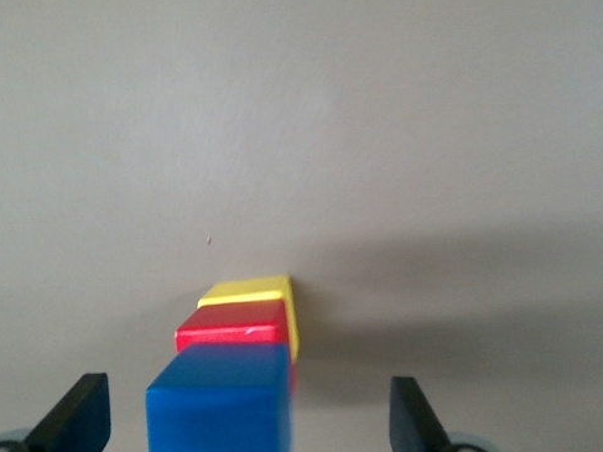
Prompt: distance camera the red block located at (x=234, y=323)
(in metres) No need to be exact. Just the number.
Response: 0.22

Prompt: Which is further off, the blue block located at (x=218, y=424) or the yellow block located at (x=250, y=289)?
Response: yellow block

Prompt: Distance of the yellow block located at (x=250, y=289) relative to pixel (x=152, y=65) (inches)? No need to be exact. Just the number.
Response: 6

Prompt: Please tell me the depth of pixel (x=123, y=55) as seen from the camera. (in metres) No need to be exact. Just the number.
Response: 0.30

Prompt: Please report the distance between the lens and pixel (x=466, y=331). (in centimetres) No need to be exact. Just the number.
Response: 31

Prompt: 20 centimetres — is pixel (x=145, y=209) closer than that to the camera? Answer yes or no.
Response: No

